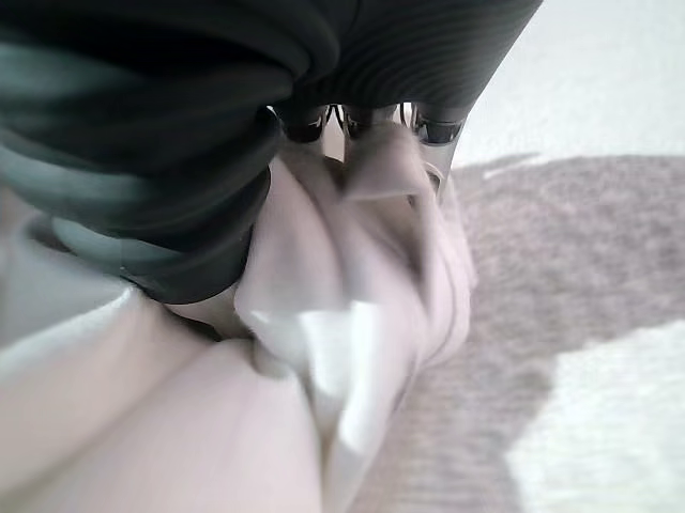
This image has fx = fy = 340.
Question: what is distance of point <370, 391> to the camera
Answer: 8.2 cm.

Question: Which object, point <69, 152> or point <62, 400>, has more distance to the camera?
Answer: Point <62, 400>.

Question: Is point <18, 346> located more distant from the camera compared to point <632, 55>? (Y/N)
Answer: N.

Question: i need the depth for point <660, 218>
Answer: 13.4 cm.

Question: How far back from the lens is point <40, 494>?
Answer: 6.7 cm.

